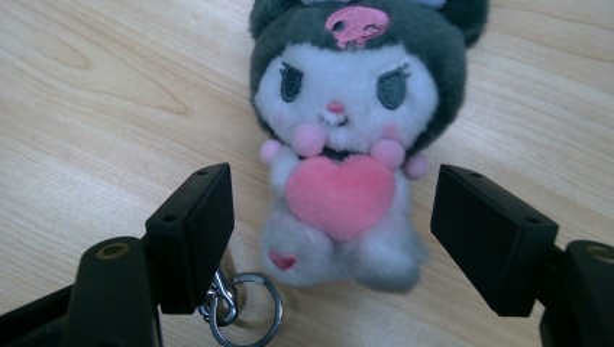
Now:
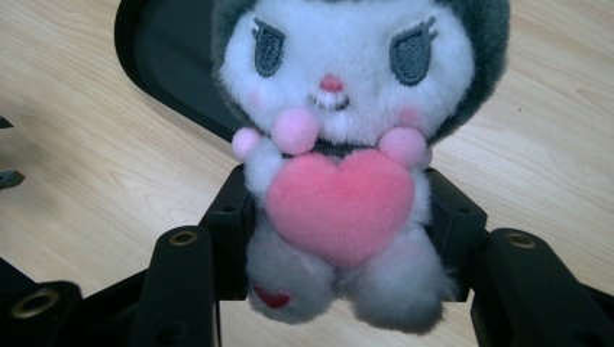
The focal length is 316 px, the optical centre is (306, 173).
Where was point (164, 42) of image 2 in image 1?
out of view
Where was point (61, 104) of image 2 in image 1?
out of view
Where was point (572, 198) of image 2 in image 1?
out of view
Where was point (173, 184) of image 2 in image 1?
out of view
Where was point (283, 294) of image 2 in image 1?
moved
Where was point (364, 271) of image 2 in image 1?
moved
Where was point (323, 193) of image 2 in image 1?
moved
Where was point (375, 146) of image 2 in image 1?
moved
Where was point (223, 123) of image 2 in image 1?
out of view
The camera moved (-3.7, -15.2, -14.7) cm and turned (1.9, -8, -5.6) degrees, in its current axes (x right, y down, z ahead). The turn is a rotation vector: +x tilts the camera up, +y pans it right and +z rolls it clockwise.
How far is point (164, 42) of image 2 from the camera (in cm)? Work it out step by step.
Same point in image 1: out of view, so can't triangulate
Depth: about 32.7 cm
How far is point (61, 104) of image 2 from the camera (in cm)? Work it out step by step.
Same point in image 1: out of view, so can't triangulate
Depth: about 33.8 cm
